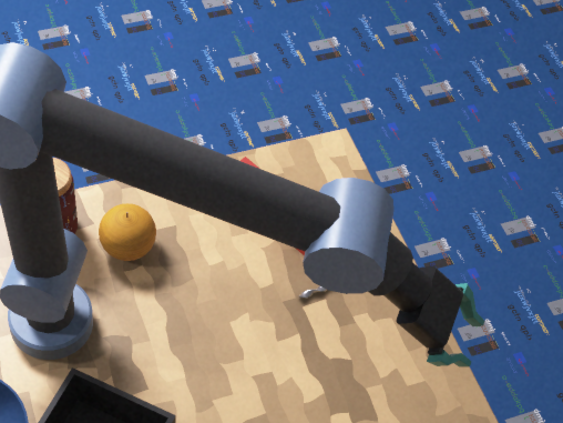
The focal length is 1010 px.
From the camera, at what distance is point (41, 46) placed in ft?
9.121

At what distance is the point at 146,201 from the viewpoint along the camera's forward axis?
1535mm

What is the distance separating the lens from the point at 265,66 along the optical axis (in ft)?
9.267

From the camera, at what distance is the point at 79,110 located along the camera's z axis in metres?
1.021

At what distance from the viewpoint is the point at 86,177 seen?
2536 millimetres

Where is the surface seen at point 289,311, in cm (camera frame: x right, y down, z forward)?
(1.2, 14.3, 145.0)

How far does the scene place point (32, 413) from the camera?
4.314 feet

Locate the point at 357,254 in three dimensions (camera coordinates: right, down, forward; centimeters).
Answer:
(7.9, 4.5, 106.5)

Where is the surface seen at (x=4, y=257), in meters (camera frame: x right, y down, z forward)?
(-0.401, 0.066, 1.450)

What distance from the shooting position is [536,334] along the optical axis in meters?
2.411

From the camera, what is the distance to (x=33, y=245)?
3.866ft

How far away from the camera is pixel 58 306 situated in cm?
125.2
